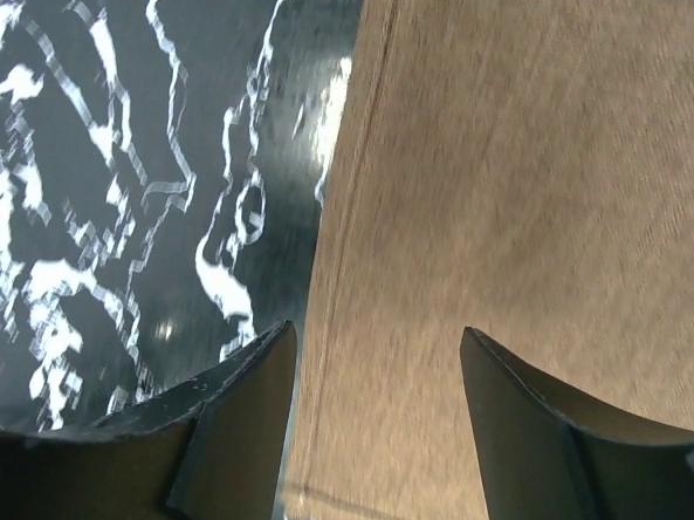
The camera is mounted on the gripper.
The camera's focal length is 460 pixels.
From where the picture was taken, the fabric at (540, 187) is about 0.147 m away.
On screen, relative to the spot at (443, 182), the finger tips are lower.
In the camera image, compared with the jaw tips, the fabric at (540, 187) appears higher.
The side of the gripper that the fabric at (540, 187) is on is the right.
